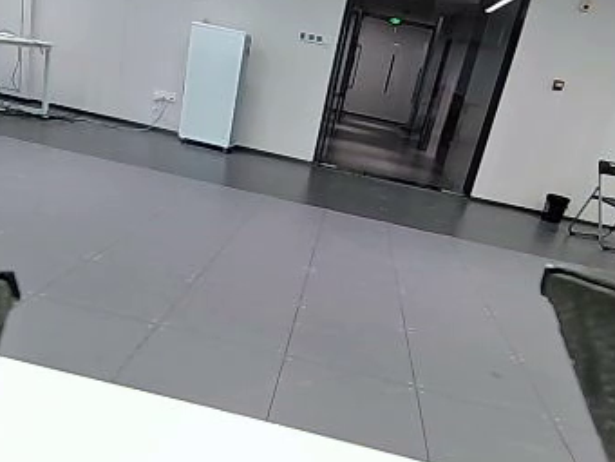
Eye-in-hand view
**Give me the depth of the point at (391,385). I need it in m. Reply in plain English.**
The point at (391,385) sits 1.653m from the camera.

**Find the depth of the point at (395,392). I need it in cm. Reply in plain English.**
The distance between the lens and the point at (395,392) is 162.4cm.

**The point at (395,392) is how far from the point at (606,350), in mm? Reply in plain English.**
The point at (606,350) and the point at (395,392) are 1627mm apart.

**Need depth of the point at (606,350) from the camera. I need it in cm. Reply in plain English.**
Looking through the camera, the point at (606,350) is about 8.2cm away.

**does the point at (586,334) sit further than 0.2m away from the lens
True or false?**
false

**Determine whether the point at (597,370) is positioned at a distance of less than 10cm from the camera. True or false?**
true

